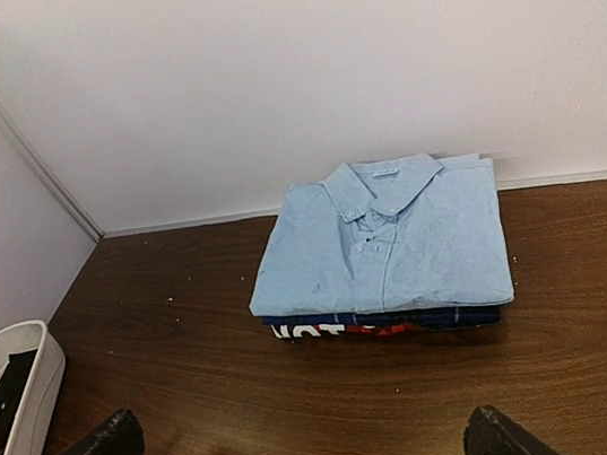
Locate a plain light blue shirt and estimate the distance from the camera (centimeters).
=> (384, 246), 38.9 centimeters
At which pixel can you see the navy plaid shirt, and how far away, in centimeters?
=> (431, 317), 35.8 centimeters
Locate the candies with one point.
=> I don't see the candies anywhere in the frame.
